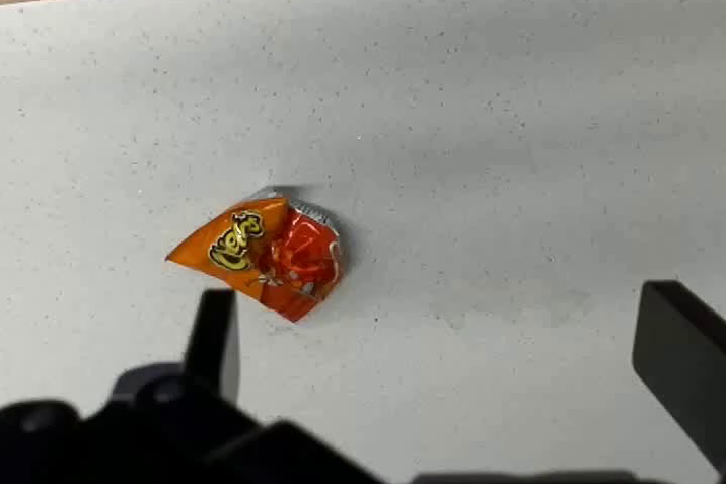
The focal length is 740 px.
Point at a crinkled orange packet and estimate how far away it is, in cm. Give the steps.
Location: (266, 247)
Endpoints: (213, 219), (338, 281)
Size in pixels = sqrt((338 - 213)**2 + (281 - 219)**2) = 140 px
True size ~ 10.6 cm
Distance from the camera = focal length * true size / size in pixels = 740 * 10.6 / 140 = 56.0 cm
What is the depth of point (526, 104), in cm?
54.8
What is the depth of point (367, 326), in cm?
63.5
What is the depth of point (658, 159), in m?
0.57
